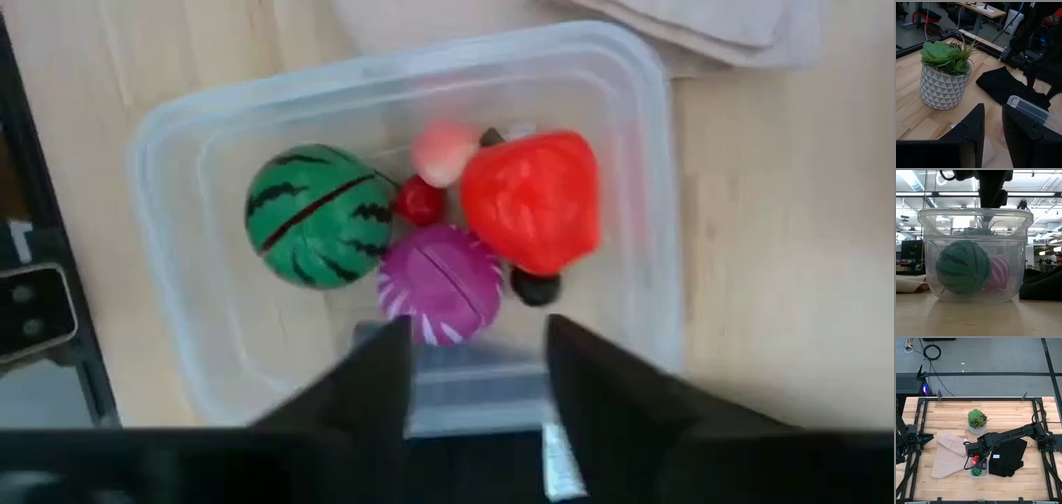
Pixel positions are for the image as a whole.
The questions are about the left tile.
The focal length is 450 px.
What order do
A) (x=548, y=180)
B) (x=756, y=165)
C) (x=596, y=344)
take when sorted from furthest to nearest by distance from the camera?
(x=756, y=165), (x=548, y=180), (x=596, y=344)

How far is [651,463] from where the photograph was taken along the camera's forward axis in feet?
0.206

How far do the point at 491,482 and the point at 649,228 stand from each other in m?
0.149

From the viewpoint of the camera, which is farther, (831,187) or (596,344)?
(831,187)

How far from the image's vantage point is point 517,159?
0.157 meters

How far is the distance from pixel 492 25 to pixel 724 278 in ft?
0.515

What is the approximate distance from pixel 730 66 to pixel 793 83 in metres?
0.028

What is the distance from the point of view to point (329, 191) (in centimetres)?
16.5

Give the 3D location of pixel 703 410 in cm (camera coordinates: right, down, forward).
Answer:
(3.7, 2.1, 6.4)

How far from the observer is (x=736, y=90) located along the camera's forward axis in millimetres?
196

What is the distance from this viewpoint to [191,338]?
0.252 metres

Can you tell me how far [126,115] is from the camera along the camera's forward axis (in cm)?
23.2

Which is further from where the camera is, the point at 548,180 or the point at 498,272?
the point at 498,272

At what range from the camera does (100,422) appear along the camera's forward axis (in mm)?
272

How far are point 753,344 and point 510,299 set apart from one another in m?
0.119

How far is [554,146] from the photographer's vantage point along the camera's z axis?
155 millimetres

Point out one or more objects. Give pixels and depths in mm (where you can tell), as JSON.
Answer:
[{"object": "clear tupperware", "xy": [169, 140]}, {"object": "magenta striped ball", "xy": [444, 284], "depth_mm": 175}, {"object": "green striped ball", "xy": [319, 215], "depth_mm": 165}]

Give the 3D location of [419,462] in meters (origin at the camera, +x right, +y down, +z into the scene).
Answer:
(-0.012, 0.106, 0.236)
